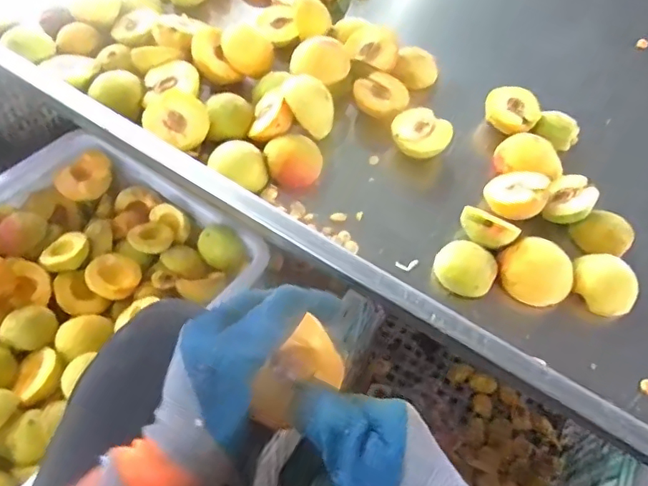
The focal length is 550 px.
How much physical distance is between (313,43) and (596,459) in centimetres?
57.0

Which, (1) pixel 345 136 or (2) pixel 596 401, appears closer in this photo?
(2) pixel 596 401

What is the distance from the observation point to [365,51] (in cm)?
61.7

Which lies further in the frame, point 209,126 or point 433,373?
point 433,373

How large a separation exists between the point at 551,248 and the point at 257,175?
280 mm

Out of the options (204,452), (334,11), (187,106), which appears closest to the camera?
(204,452)

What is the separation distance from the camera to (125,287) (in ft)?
2.087

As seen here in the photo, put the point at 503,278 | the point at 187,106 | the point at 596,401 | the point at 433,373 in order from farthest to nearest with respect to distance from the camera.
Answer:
the point at 433,373
the point at 187,106
the point at 503,278
the point at 596,401

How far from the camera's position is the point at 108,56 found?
1.980 feet

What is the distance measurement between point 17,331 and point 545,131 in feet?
2.007

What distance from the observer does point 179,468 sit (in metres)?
0.280

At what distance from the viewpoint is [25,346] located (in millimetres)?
602

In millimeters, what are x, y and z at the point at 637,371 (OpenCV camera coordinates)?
(260, 106, 454)

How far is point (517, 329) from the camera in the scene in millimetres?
483

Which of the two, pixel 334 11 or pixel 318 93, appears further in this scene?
pixel 334 11

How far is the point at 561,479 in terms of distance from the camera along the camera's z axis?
773 mm

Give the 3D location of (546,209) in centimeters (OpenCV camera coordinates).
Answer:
(21.2, -3.2, 52.1)

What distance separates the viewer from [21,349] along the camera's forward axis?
0.601 m

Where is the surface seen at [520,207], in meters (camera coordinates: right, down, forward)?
(0.184, -0.033, 0.512)

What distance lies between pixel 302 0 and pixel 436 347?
55.7cm

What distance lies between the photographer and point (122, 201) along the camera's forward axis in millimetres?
716

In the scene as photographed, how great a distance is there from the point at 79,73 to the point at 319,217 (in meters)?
0.311

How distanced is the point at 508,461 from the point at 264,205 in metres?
0.550
